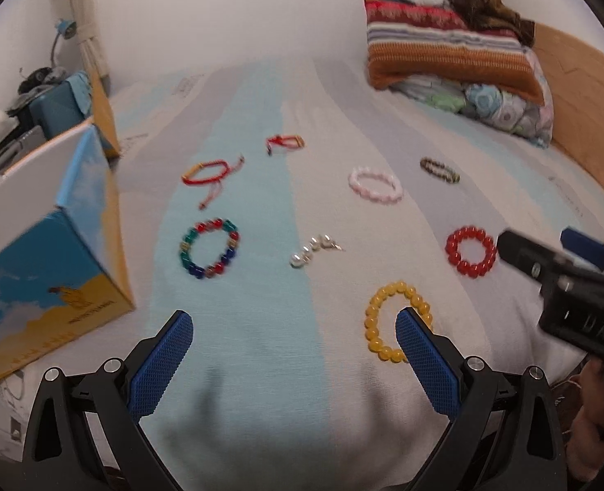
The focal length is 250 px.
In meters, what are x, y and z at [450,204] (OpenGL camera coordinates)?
(0.195, 0.054, -0.288)

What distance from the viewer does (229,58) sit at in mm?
910

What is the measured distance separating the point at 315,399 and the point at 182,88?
104.7cm

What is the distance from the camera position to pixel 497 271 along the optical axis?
0.710ft

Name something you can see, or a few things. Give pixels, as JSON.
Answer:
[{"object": "multicolour bead bracelet", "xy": [208, 247]}, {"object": "red bead bracelet", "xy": [471, 251]}, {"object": "yellow bead bracelet", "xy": [393, 318]}, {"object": "short pearl strand", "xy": [313, 249]}]

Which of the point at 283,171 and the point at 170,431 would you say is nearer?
the point at 170,431

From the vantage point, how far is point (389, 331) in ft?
0.59

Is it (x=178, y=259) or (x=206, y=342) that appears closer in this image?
(x=206, y=342)

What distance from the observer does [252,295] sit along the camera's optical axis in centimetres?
20.0

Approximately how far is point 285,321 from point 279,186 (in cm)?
17.2

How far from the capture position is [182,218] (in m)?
0.26

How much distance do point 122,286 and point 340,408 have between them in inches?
7.62

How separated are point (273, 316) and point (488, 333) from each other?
19.2 cm

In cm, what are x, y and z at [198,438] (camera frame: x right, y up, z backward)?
(-6.7, -12.8, -12.0)

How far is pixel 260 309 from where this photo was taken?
192 millimetres

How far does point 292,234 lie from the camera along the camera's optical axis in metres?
0.24

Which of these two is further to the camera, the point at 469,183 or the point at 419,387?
the point at 469,183

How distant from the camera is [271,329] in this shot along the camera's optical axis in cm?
18.1
